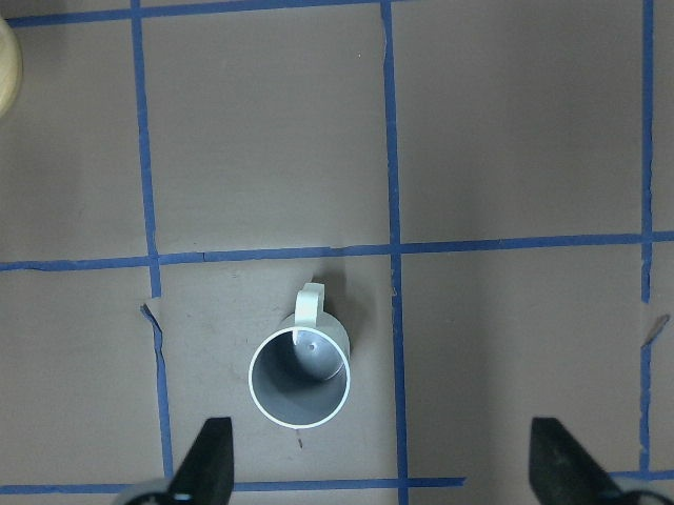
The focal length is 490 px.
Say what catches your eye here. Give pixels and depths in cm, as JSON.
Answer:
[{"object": "cup", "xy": [300, 372], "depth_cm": 48.5}]

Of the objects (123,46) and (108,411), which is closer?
(123,46)

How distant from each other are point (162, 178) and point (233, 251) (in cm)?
10.0

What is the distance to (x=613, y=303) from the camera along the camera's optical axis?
0.473 metres

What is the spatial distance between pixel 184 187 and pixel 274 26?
0.579 ft

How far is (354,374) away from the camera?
0.489 m

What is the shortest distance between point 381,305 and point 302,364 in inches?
3.88

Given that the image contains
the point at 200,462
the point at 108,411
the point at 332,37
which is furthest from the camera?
the point at 108,411

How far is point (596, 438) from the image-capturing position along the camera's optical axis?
0.484 m

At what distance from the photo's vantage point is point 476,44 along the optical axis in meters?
0.458

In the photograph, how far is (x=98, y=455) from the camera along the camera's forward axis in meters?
0.504

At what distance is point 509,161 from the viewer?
466 mm

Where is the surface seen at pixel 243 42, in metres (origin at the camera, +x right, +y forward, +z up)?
(-0.092, 0.466, 0.202)

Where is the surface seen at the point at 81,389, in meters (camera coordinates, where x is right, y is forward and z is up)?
(-0.264, 0.499, -0.139)

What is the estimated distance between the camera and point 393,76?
18.25 inches

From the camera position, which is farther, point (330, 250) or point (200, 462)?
point (330, 250)

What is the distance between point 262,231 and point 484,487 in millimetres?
341

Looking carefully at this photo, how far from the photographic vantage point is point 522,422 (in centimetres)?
48.6
